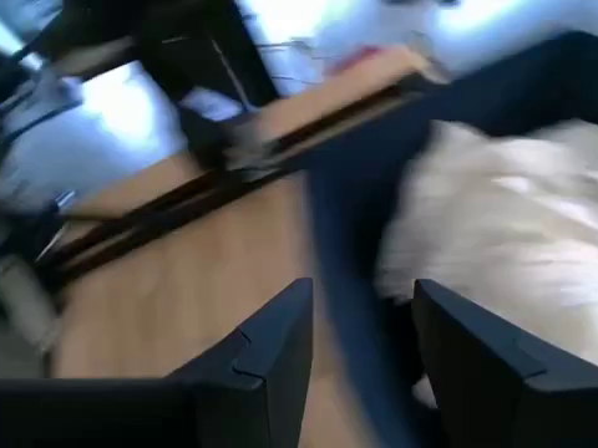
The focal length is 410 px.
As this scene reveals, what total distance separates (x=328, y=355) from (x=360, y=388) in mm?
232

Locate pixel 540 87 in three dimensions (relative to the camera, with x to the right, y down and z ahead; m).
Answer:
(0.217, -0.123, 0.346)

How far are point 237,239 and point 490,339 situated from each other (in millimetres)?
599

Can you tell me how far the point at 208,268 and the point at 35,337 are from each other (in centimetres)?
30.6

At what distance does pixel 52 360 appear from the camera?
660 millimetres

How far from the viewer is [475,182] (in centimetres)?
28.0

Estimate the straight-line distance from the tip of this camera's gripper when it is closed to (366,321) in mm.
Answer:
238

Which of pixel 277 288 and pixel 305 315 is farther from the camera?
pixel 277 288

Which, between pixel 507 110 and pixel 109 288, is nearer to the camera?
pixel 507 110

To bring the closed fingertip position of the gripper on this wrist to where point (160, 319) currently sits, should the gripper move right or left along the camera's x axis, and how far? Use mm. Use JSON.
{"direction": "left", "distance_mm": 228}

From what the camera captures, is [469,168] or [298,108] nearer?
[469,168]

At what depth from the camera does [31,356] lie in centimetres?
67.9

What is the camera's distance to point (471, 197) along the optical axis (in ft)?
0.908

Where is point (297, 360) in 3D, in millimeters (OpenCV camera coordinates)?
(0, 26, 78)

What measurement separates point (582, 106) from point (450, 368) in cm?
33.5

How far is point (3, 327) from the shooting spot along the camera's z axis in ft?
2.421

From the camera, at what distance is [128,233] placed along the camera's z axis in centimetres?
72.7

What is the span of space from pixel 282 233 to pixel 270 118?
0.248m

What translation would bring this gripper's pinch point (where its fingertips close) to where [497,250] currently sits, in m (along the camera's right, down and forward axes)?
(0.111, -0.002, 0.146)

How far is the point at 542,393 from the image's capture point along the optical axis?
2.00 inches

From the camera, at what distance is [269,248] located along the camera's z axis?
2.040 ft

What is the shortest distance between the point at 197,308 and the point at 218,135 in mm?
262

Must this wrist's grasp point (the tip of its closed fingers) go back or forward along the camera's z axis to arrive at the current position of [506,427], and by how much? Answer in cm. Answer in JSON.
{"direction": "back", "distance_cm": 4.8}

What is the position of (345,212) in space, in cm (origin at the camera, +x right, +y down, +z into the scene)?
(5.1, -1.3, 43.3)

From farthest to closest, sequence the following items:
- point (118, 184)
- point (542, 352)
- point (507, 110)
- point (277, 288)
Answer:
point (118, 184), point (277, 288), point (507, 110), point (542, 352)

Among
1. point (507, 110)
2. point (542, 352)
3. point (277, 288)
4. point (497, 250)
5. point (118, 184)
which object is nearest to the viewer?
point (542, 352)

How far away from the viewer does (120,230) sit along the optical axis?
737mm
